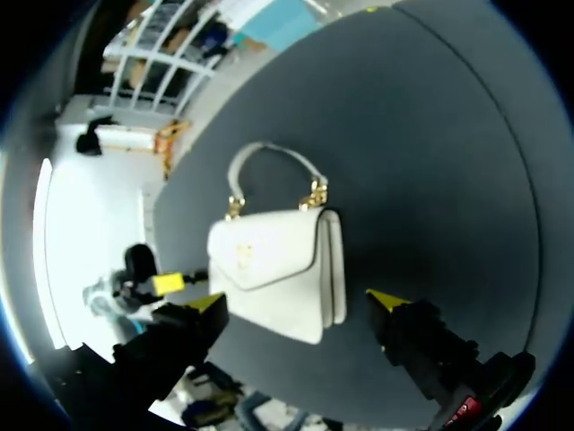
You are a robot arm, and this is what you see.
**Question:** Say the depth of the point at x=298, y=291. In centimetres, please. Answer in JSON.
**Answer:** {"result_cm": 17.2}

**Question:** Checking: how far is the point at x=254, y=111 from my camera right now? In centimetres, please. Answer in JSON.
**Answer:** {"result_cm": 29.2}

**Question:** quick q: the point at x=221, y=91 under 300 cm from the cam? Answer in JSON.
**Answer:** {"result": true}

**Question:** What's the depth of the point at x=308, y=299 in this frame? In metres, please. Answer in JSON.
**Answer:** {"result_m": 0.165}

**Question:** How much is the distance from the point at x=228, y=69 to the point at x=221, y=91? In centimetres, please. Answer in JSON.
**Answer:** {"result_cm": 38.1}

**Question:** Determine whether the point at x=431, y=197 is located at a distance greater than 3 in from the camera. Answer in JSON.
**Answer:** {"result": true}

